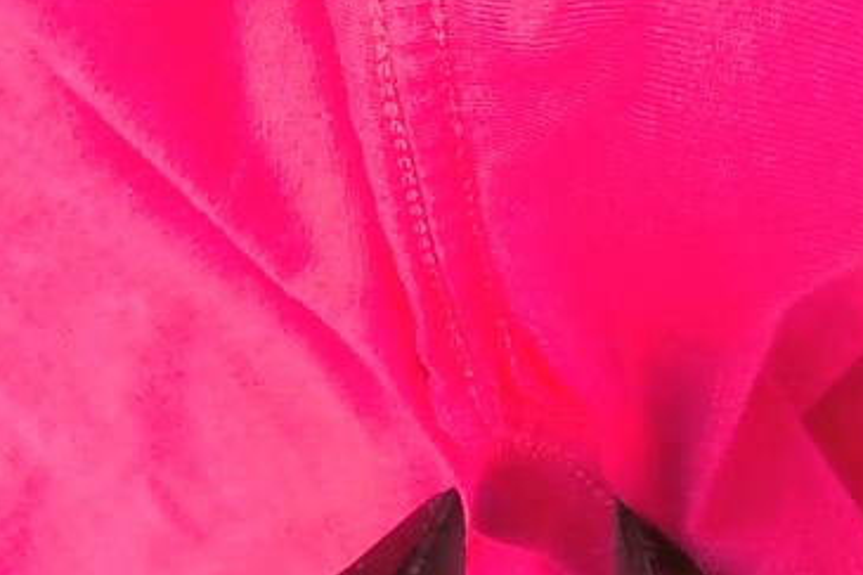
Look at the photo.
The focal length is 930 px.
Q1. What depth does the camera see the red cloth at (x=268, y=190) at? Roughly is fine.
A1. about 139 mm

Q2. The red cloth at (x=268, y=190) sideways from the fingers: how far? Roughly is fine.
A2. 40 mm left

